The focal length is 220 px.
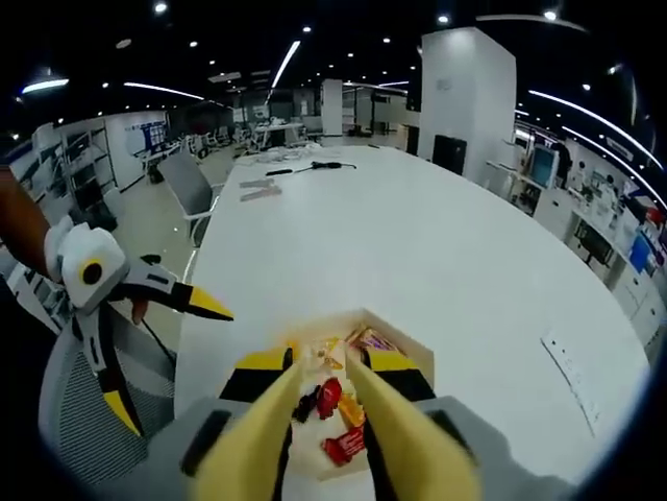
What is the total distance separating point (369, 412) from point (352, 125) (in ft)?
23.159

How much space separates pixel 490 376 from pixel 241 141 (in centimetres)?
658.7

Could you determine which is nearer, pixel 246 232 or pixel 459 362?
pixel 459 362

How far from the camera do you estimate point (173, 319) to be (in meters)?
1.271

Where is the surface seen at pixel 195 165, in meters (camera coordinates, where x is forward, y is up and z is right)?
(1.263, 0.624, -0.958)

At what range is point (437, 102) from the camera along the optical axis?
2.219 m

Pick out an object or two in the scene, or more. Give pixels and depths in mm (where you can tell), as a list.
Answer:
- tray (408, 340): 244 mm
- chair (62, 416)

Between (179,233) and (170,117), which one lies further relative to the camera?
(170,117)

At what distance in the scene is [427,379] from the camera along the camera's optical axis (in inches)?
8.01

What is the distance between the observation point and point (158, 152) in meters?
3.797

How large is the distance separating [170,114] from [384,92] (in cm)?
667.6

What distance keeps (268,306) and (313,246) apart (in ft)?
0.566

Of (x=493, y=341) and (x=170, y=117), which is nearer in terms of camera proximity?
(x=493, y=341)

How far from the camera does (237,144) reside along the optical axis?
5.416 metres

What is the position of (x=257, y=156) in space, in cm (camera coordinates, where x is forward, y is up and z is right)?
(125.1, 61.8, -45.9)

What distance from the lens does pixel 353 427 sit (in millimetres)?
175

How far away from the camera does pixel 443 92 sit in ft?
6.684

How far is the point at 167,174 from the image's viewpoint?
3.037 ft
